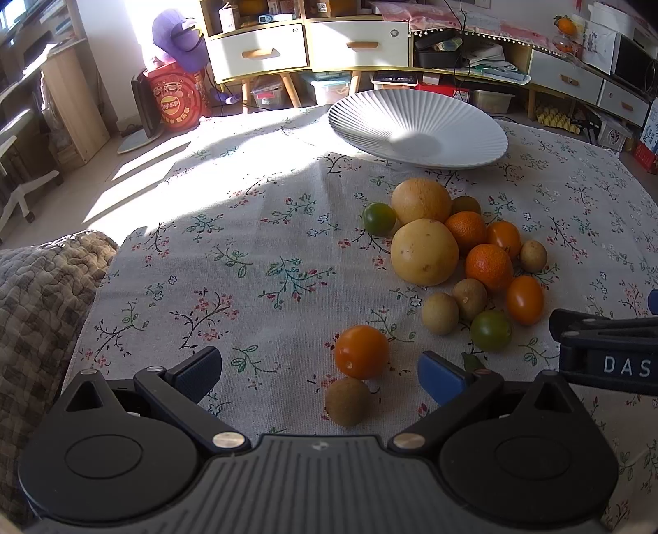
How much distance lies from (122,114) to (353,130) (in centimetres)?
169.7

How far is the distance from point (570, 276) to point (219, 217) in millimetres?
324

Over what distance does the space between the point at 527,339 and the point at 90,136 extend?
1.95 meters

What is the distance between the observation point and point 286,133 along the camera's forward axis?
351mm

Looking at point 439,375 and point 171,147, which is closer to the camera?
point 439,375

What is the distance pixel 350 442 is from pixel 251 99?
1.35 metres

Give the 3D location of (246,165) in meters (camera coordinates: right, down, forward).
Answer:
(-0.082, -0.131, 0.323)

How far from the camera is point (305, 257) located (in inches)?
9.27

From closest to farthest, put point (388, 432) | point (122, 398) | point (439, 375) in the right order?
point (122, 398), point (439, 375), point (388, 432)

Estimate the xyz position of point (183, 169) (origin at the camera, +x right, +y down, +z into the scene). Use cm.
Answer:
(-17.1, -14.1, 34.0)

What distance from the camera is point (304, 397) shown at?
0.17 metres

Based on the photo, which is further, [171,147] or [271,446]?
[171,147]

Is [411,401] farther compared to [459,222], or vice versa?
[459,222]

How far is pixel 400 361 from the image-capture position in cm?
18.2

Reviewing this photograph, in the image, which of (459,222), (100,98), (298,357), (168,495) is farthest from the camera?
(100,98)

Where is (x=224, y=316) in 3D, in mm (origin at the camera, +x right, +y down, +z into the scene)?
(-69, 25, 214)

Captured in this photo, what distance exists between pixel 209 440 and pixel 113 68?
1863mm

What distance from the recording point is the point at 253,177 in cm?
30.6

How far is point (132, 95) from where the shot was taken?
119.7cm

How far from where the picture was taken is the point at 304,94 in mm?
1130

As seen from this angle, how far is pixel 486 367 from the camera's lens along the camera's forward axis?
0.563 feet

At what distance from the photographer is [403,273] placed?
207 millimetres

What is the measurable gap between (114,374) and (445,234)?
26.1 cm
